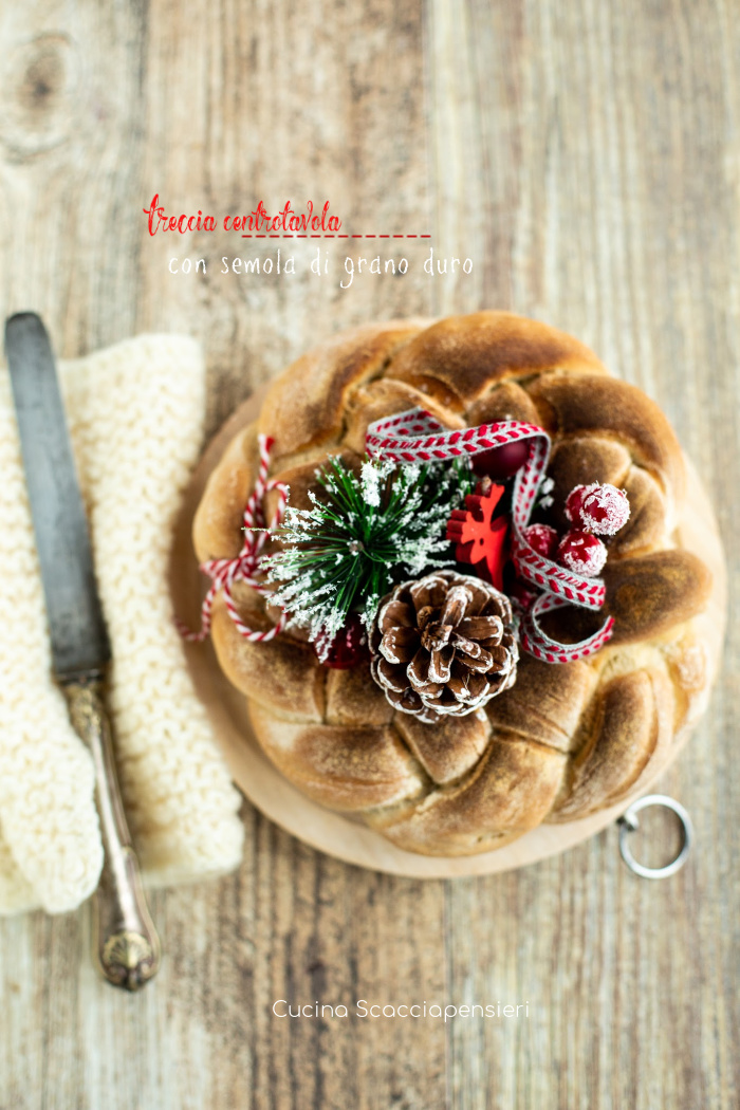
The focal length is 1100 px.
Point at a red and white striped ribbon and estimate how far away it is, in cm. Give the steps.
Position in the image: (528, 561)
Opposite edges: (421, 408), (600, 646)
Size in the image = sqrt((600 - 421)**2 + (646 - 408)**2) = 298 px
Actual size ~ 10.0 cm
Distance = focal length * actual size / size in the image = 1100 * 10.0 / 298 = 36.9 cm
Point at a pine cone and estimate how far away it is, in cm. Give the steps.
Position in the image: (444, 645)
Opposite edges: (382, 687), (509, 599)
Size in the image = sqrt((509 - 382)**2 + (687 - 599)**2) = 155 px
Actual size ~ 4.9 cm
Distance = focal length * actual size / size in the image = 1100 * 4.9 / 155 = 34.8 cm
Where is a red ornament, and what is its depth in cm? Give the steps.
Position in the image: (480, 532)
Opposite edges: (478, 483), (496, 589)
Size in the image = sqrt((496 - 478)**2 + (589 - 483)**2) = 108 px
Actual size ~ 3.6 cm
Distance = focal length * actual size / size in the image = 1100 * 3.6 / 108 = 36.7 cm
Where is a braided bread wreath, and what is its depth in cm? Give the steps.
Position in the image: (548, 703)
Opposite edges: (438, 326), (509, 840)
Size in the image = sqrt((509 - 438)**2 + (840 - 326)**2) = 519 px
Actual size ~ 18.4 cm
Distance = focal length * actual size / size in the image = 1100 * 18.4 / 519 = 39.0 cm
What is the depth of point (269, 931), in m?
0.479
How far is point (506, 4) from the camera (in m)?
0.521
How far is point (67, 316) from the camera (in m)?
0.511
